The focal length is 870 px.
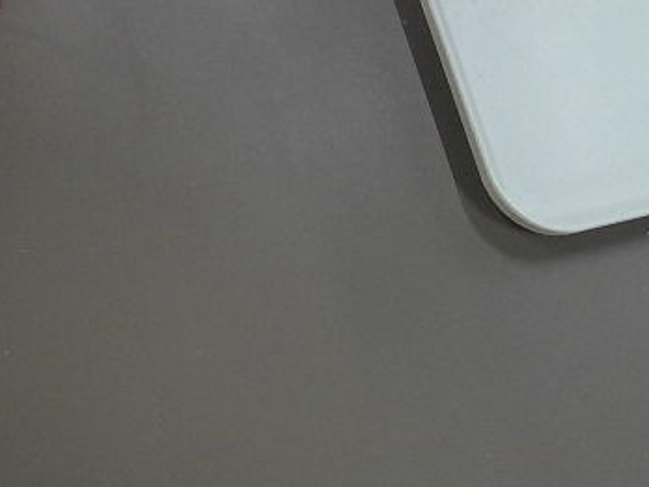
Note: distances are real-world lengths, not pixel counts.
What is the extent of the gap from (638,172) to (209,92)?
0.21 metres

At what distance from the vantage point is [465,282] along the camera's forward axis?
386mm

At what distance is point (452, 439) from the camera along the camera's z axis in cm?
36.0

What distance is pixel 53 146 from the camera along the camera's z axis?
0.34 metres

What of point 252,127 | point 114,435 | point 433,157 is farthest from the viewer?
point 433,157

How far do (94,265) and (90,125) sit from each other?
0.194ft

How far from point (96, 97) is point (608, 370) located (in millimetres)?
252

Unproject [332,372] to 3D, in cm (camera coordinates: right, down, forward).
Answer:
(0.3, 5.2, 35.2)

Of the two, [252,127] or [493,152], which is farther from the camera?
[493,152]

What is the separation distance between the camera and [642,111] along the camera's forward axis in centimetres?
44.7

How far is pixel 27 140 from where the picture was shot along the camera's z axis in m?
0.34

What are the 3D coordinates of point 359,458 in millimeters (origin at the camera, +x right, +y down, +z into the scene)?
(14, 86, 344)

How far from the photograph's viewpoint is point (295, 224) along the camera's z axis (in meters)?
0.37

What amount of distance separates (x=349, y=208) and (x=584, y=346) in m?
0.12

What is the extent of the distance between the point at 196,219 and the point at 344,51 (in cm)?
10.8

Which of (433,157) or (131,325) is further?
(433,157)

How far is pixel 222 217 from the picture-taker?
1.171ft

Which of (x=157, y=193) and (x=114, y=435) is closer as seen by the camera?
(x=114, y=435)

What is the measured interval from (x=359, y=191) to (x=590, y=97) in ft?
0.44

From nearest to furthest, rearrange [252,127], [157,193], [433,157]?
[157,193] < [252,127] < [433,157]

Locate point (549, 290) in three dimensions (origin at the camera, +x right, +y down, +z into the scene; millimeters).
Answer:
(100, 21, 399)

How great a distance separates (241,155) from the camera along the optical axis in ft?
1.21

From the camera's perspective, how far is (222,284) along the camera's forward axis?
0.35 m
